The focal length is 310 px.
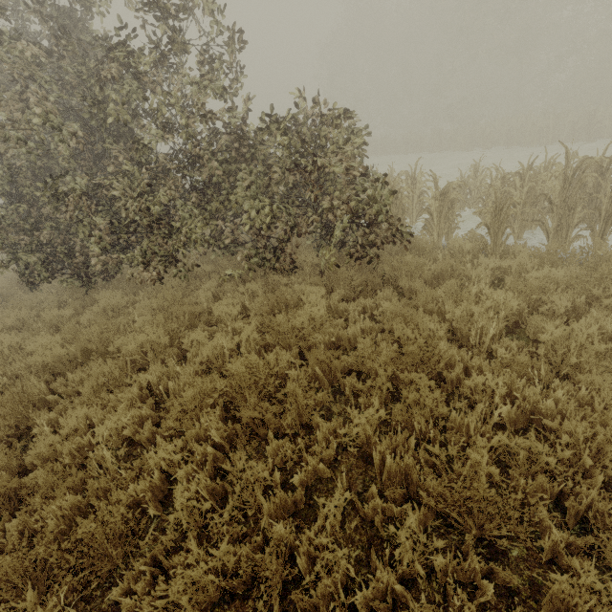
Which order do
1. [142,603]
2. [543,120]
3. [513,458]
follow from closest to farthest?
[142,603]
[513,458]
[543,120]

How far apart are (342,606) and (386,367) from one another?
84.9 inches

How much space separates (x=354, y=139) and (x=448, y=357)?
4.79m

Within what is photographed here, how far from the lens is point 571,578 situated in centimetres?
194

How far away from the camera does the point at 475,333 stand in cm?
426

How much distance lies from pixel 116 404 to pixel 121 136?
584 centimetres

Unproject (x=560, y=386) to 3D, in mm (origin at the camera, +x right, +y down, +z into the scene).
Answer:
(2681, 850, 3219)

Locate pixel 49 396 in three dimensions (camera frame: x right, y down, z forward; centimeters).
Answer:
(-386, 136, 460)

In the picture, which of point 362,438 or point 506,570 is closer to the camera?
point 506,570

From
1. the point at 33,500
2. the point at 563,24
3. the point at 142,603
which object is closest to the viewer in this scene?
the point at 142,603

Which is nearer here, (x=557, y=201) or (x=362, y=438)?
(x=362, y=438)

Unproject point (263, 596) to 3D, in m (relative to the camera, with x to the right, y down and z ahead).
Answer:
(-0.32, 2.21, 2.33)

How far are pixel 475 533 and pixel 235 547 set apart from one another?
183cm

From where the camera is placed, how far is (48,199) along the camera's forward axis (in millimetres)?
6277

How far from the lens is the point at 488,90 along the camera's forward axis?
27141mm

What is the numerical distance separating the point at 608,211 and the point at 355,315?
523 centimetres

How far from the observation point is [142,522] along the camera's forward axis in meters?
2.76

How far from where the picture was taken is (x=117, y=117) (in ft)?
16.6

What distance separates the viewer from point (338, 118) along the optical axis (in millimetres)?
5684

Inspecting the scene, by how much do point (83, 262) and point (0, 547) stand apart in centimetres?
617

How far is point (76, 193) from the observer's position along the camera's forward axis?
5.74 metres

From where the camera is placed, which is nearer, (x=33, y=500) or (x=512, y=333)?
(x=33, y=500)

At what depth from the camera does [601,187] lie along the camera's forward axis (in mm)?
6707
